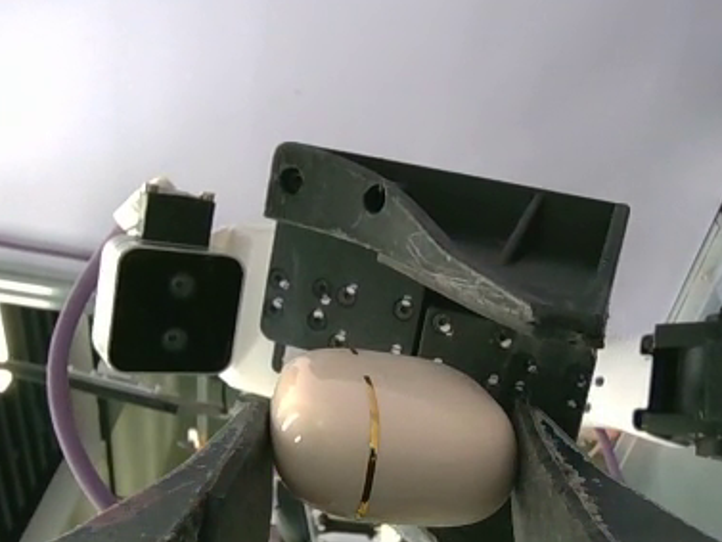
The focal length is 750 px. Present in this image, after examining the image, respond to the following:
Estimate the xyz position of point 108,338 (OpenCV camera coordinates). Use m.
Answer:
(-0.079, 0.021, 0.241)

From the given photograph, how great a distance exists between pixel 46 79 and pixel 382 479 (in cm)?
66.5

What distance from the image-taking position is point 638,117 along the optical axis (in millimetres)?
659

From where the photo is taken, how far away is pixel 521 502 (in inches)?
4.86

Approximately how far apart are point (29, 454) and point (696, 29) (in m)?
4.45

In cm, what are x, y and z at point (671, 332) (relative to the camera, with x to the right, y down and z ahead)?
(18.3, 3.6, 42.7)

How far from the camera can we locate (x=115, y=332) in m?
0.24

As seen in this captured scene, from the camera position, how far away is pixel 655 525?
8.4 centimetres

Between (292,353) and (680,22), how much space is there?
524mm

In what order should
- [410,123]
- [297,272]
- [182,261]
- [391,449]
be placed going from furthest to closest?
[410,123] → [182,261] → [297,272] → [391,449]

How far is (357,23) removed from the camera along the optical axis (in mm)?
639

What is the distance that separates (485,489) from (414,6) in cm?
55.9

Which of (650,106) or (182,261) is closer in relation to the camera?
(182,261)

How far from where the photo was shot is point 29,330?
3.69m

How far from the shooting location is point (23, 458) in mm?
4279

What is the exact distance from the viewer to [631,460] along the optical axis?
0.83 metres

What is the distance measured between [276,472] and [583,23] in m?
0.58

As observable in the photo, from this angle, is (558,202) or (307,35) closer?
(558,202)

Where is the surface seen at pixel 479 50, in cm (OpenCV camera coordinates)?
(10.2, -18.6, 64.1)

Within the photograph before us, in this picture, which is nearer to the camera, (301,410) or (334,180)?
(301,410)

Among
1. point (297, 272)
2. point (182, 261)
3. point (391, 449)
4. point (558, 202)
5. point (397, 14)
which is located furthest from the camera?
point (397, 14)

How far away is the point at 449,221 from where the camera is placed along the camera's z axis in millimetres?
207

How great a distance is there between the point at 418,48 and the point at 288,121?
0.14m
